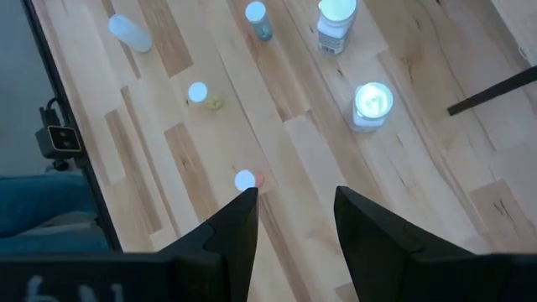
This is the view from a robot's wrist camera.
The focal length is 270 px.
To reach the larger white bottle at (x=334, y=39) starting at the small pale bottle at (x=200, y=96), which would be the wrong way to move in the image, right or left?
a) left
b) right
=> a
From the camera's view, which side of the gripper, right or left, is opposite the side the larger white bottle at (x=334, y=39) is on?
a) right
b) left
=> b
